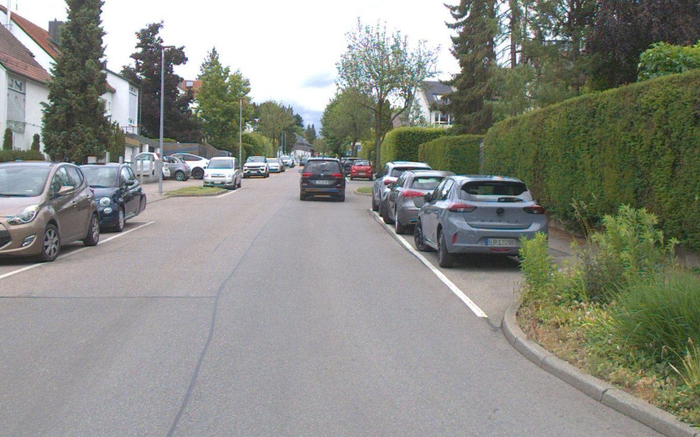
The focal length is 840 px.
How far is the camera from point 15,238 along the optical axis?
12.9m

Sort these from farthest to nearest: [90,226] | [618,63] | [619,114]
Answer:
[618,63], [90,226], [619,114]

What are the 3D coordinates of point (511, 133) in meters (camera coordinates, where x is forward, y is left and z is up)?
(22.95, -4.38, 2.21)

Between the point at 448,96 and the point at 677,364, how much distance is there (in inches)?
1455

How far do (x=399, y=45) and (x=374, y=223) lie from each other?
19.8 meters

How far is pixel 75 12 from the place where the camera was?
39.7 metres

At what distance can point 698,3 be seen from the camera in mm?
37136

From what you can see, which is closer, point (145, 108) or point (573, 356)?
point (573, 356)

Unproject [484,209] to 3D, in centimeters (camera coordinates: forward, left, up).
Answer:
(1333, -211, 14)

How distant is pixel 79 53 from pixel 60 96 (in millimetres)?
2122

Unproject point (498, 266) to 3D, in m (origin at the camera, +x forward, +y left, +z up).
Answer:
(13.74, -2.39, -0.74)

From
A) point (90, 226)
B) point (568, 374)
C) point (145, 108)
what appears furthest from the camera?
point (145, 108)

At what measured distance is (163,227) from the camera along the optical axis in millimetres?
19765

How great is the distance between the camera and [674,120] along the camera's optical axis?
12375 millimetres

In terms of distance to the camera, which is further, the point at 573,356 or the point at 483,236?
the point at 483,236

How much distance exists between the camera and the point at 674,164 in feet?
40.7

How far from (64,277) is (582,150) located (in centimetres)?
1008

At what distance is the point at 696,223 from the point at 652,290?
5988 millimetres

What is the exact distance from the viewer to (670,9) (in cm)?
3273

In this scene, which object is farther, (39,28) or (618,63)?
(39,28)

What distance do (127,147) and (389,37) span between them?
1608cm

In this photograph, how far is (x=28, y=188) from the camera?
45.6ft

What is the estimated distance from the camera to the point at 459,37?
1703 inches
